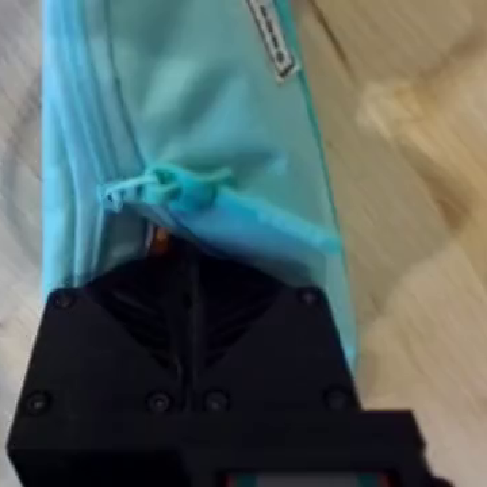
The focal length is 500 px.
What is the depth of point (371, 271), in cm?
23.3
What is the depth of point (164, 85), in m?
0.16
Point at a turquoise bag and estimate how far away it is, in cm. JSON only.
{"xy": [181, 142], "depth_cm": 16.0}
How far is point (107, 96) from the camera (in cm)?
15.3
